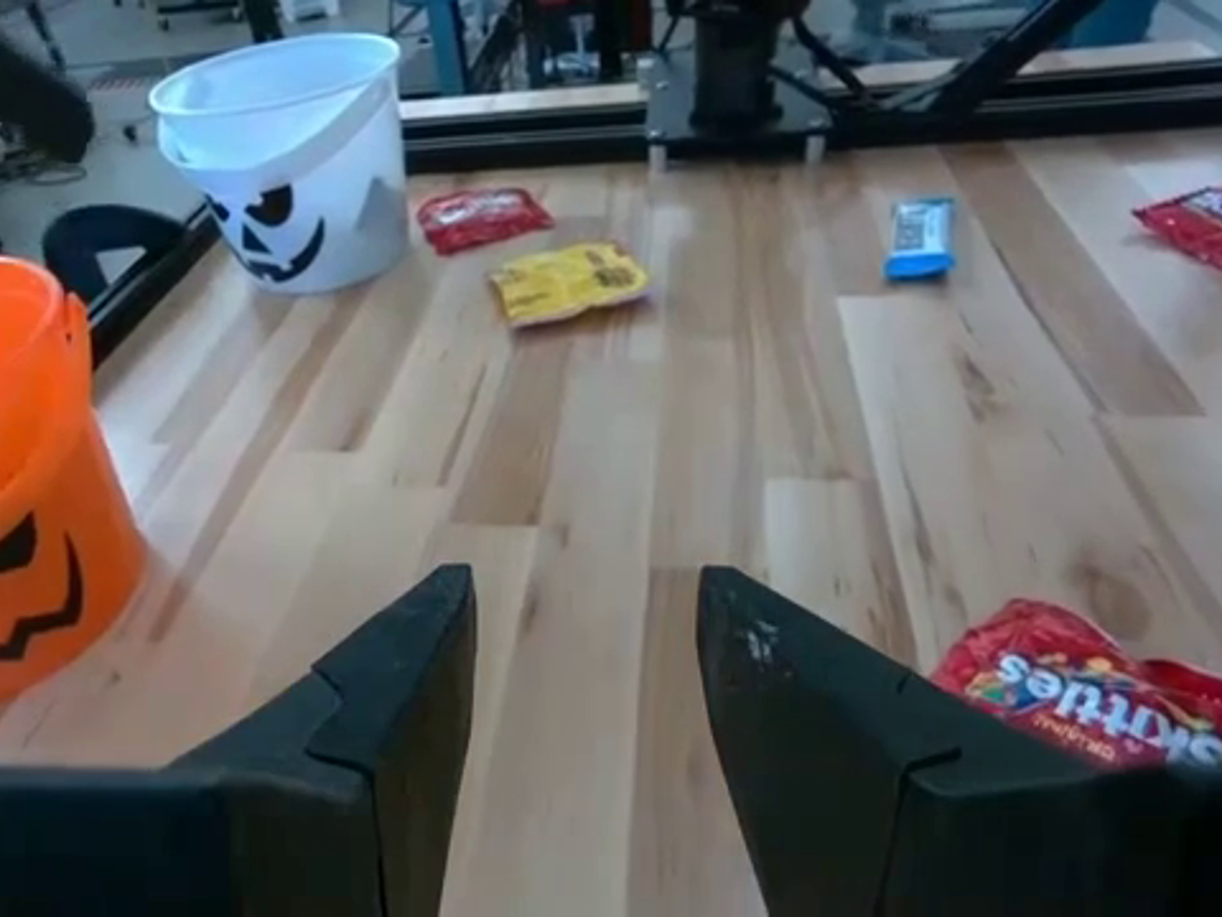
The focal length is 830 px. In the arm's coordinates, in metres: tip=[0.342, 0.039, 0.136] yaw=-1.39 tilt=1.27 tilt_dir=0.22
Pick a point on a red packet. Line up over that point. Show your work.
Red packet: pixel (1088, 689)
Going straight down, the gripper lands: below the image
Error right in the image ~ 0.135 m
Error up in the image ~ 0.072 m
Image right, in the arm's axes = (cos(yaw), sin(yaw)) = (cos(-1.39), sin(-1.39)) = (0.180, -0.984)
Image up, in the arm's axes = (-sin(yaw), cos(yaw)) = (0.984, 0.180)
Move = error right * image right + error up * image up = 0.135 * (0.180, -0.984) + 0.072 * (0.984, 0.180) = (0.095, -0.120) m
Goal = tip + move = (0.342, 0.039) + (0.095, -0.120) = (0.437, -0.081) m
Length of the move = sqrt(0.095**2 + (-0.120)**2) = 0.153 m
Already lined up (within 0.02 m)? 0.153 >= 0.02, so no
